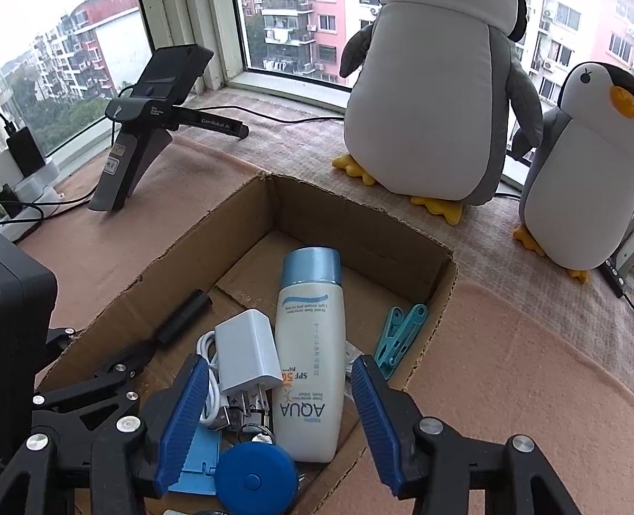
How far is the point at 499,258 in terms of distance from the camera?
28.7 centimetres

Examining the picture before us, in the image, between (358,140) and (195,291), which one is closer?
(195,291)

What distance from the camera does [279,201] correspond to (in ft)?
0.897

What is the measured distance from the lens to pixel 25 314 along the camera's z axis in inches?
3.03

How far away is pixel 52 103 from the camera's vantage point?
1.161ft

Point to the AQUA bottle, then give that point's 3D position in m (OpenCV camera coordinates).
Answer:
[310,355], at (-0.003, 0.059, 0.191)

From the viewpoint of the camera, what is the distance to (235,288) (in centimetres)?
25.6

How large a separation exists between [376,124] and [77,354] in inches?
12.45

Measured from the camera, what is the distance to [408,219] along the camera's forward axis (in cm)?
31.7

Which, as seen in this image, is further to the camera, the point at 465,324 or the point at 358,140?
the point at 358,140

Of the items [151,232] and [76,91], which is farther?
[76,91]

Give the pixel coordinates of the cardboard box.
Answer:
(436, 310)

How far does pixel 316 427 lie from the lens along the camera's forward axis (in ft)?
0.562

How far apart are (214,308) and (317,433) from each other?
5.07 inches

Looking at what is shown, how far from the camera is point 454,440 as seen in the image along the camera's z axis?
0.225ft

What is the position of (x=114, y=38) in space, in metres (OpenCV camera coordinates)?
(-0.325, -0.383, 0.381)

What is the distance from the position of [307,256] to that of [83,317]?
0.214m

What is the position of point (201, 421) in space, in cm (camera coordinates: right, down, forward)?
(-6.8, 10.0, 17.1)
